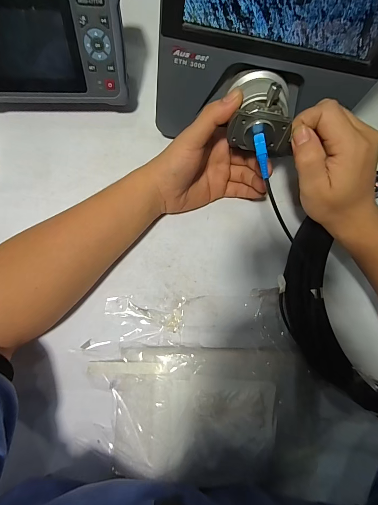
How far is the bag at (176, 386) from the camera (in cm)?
30.8
